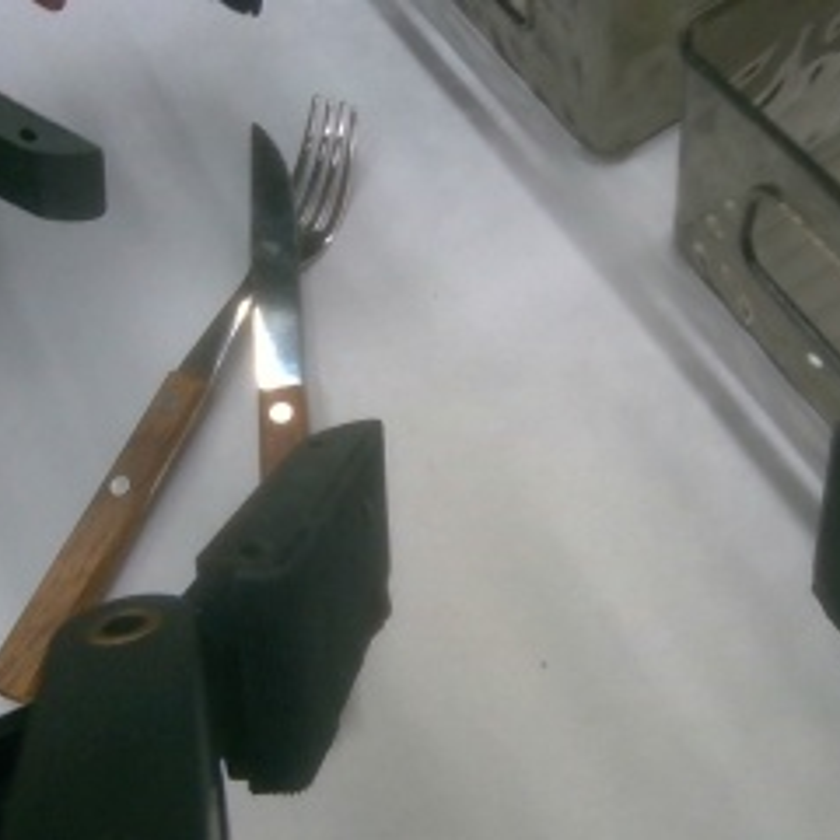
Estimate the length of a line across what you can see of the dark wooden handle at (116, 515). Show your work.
Actual size ≈ 9.6 cm
Endpoints: (7, 694), (199, 380)
Size in the image = √((199 − 7)² + (694 − 380)²) = 368 px
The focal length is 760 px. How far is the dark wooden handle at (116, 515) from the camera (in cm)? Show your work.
Distance from the camera = focal length × actual size / size in the image = 760 × 9.6 / 368 = 19.8 cm
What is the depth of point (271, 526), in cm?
7.3
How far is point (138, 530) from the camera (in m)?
0.218
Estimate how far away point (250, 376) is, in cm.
23.9
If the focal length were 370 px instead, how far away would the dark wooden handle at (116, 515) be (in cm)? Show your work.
Distance from the camera = focal length × actual size / size in the image = 370 × 9.6 / 368 = 9.7 cm
